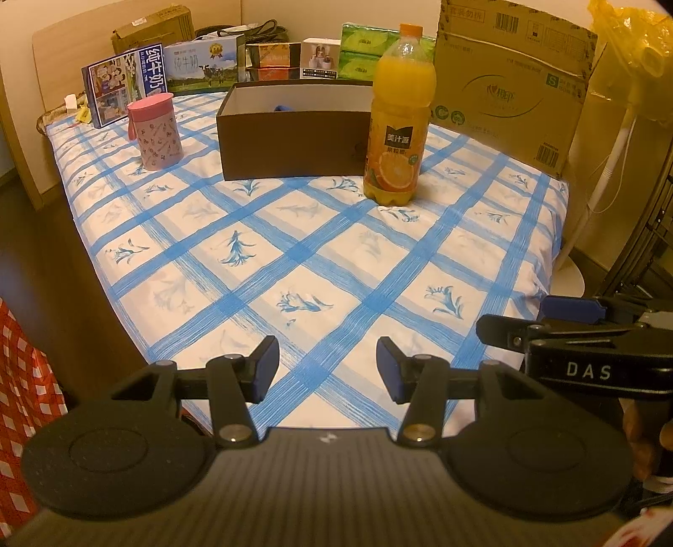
Pixel (224, 6) or pixel (407, 209), which one's closer? Tell me briefly. Pixel (407, 209) is closer.
Estimate the distance between the camera and pixel (476, 31). Roughly is fine. Tell me briefly. 53 cm from the camera.
i need the depth for pixel (153, 313)
Roughly is fine. Tell me briefly. Looks like 31 cm.
At what distance from the camera does pixel (400, 384) appear? Roughly is fine. Tell me briefly. The depth is 10 cm.
what depth is pixel (494, 402) at
Roughly is fine. Tell me briefly. Roughly 7 cm from the viewpoint.
How far does pixel (109, 171) lie from the point of view of this shot? Roughly is fine. Tell me briefly. Its depth is about 53 cm.
